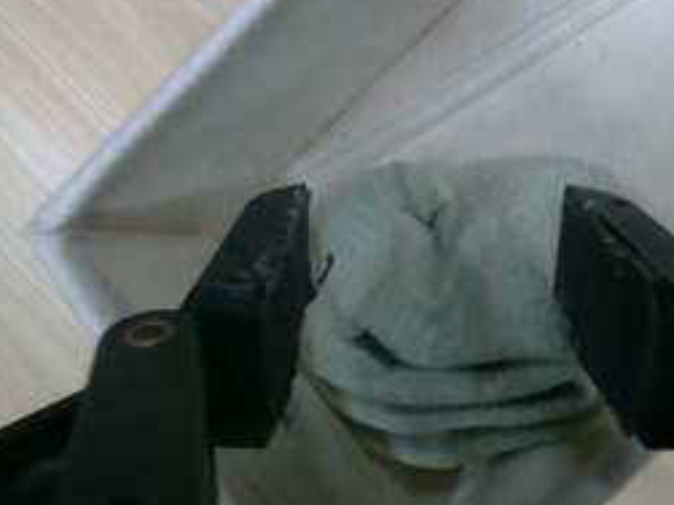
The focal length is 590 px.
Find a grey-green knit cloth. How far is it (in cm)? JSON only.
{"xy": [441, 363], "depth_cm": 15.2}
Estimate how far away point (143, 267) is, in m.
0.120
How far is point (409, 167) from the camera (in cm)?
18.8
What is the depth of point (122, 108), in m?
0.210
